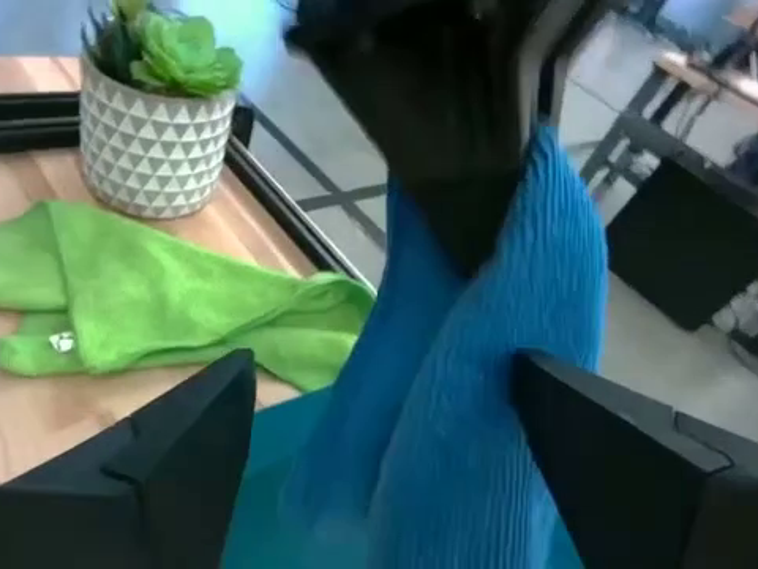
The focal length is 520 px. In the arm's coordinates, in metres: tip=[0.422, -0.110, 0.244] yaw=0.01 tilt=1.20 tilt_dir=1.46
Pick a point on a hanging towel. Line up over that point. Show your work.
Hanging towel: at (479, 395)
Where the gripper would land: (333, 477)
Error right in the image ≈ 0.019 m
Error up in the image ≈ -0.002 m
Image right, in the arm's axes = (cos(yaw), sin(yaw)) = (cos(0.01), sin(0.01)) = (1.000, 0.010)
Image up, in the arm's axes = (-sin(yaw), cos(yaw)) = (-0.010, 1.000)
Move = error right × image right + error up × image up = 0.019 × (1.000, 0.010) + (-0.002) × (-0.010, 1.000) = (0.019, -0.002) m
Goal = tip + move = (0.422, -0.110) + (0.019, -0.002) = (0.441, -0.112) m
Length of the move = √(0.019² + (-0.002)²) = 0.019 m
Lined up before moving (within 0.02 m)? 0.019 < 0.02, so yes
